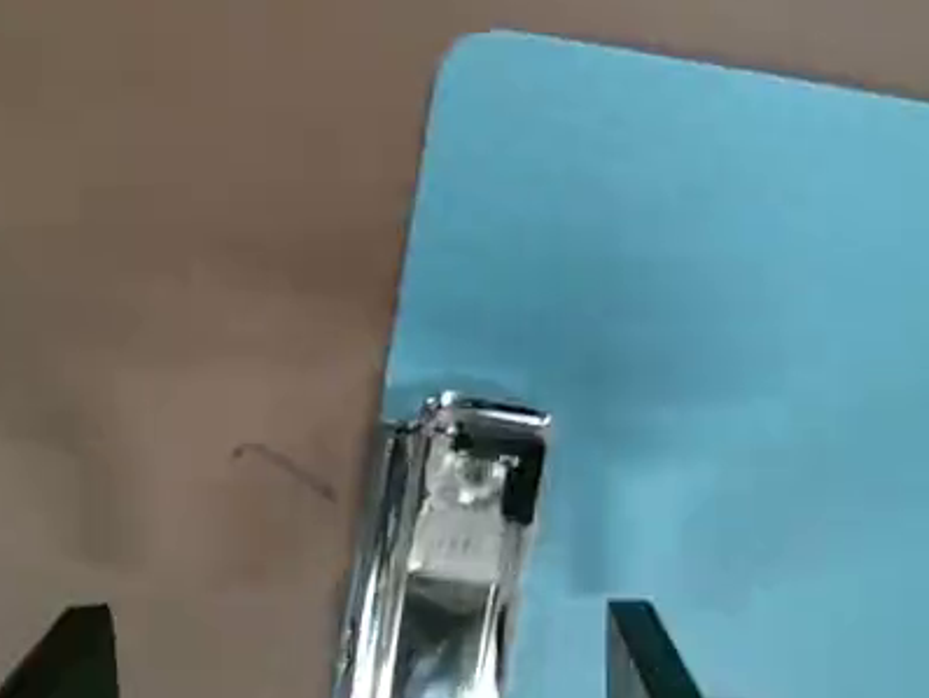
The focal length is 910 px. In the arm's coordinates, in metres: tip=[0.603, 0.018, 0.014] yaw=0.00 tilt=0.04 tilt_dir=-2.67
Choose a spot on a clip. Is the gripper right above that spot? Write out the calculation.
Clip: pixel (451, 612)
Spot straight below the gripper: (371, 600)
Offset right in the image ~ 0.014 m
Offset up in the image ~ -0.002 m
Image right, in the arm's axes = (cos(yaw), sin(yaw)) = (cos(0.00), sin(0.00)) = (1.000, 0.000)
Image up, in the arm's axes = (-sin(yaw), cos(yaw)) = (0.000, 1.000)
Move = offset right * image right + offset up * image up = 0.014 * (1.000, 0.000) + (-0.002) * (0.000, 1.000) = (0.014, -0.002) m
Target = tip + move = (0.603, 0.018) + (0.014, -0.002) = (0.617, 0.016) m
Distance to move = sqrt(0.014**2 + (-0.002)**2) = 0.014 m
Lined up (within 0.02 m)? 0.014 < 0.02, so yes
